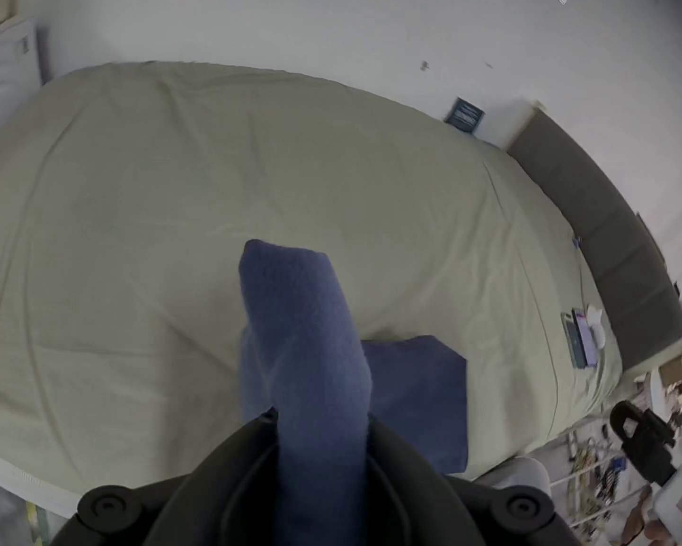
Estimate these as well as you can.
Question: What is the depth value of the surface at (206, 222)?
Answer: 0.323 m

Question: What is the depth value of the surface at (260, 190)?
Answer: 0.384 m

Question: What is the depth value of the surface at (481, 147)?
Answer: 0.892 m

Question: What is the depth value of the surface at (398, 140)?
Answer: 0.647 m

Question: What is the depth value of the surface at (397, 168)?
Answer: 0.553 m

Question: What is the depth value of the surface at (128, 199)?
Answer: 0.301 m

